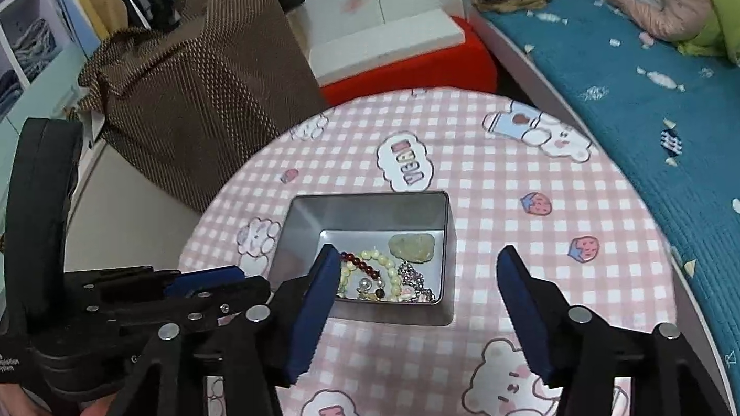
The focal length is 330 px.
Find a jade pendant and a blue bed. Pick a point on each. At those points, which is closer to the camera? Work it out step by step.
Jade pendant: at (413, 247), depth ~ 29.4 cm
Blue bed: at (679, 122), depth ~ 65.5 cm
Depths: 29.4 < 65.5
Answer: jade pendant
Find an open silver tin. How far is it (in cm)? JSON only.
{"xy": [305, 219], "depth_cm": 30.0}
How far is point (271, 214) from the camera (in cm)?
36.3
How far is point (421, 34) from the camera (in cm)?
121.3
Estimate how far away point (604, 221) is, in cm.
27.4
